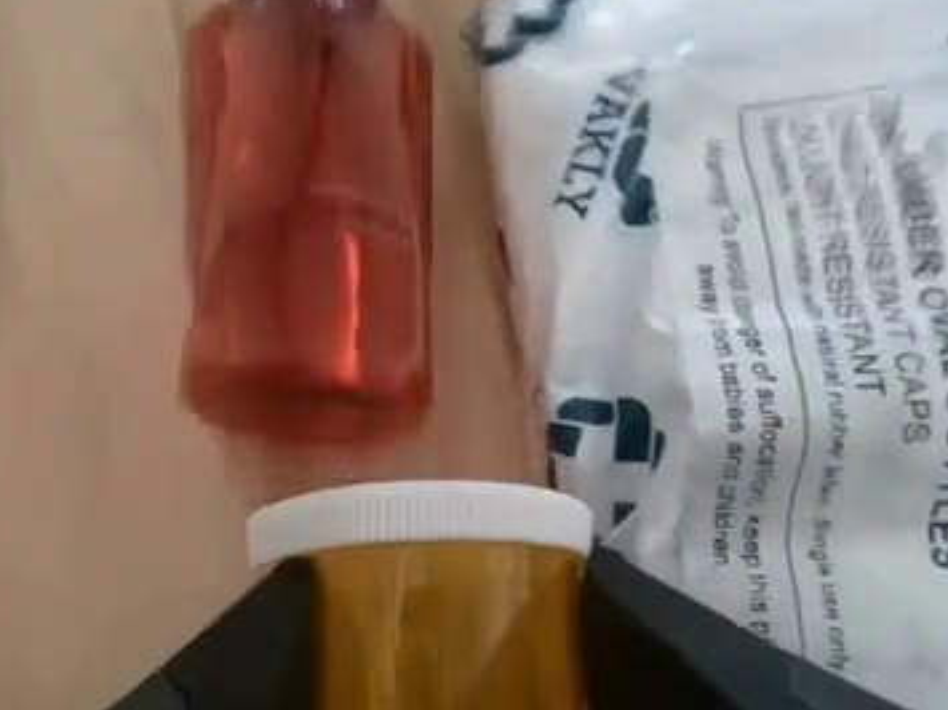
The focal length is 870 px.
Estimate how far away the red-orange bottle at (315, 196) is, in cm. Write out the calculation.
True size ≈ 3.6 cm
Edge pixels: (188, 196), (428, 196)
Size in the image = 428 − 188 = 240 px
Distance from the camera = focal length × true size ÷ size in the image = 870 × 3.6 ÷ 240 = 13.1 cm
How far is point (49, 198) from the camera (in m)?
0.151
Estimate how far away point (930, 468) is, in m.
0.095
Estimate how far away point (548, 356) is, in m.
0.115
